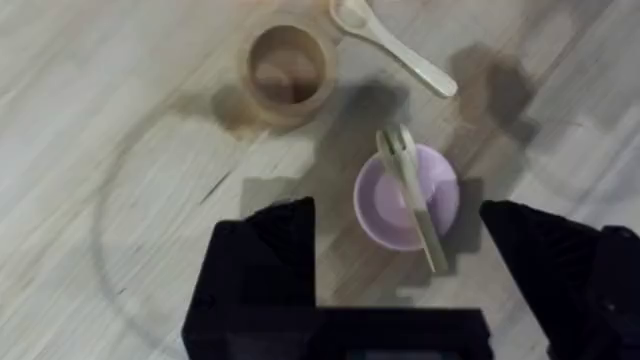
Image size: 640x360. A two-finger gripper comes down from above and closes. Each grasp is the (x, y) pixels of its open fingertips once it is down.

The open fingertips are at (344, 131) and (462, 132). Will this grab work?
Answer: No

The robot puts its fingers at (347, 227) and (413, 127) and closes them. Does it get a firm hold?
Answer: Yes

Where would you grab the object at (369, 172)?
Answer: [[392, 254], [425, 139]]

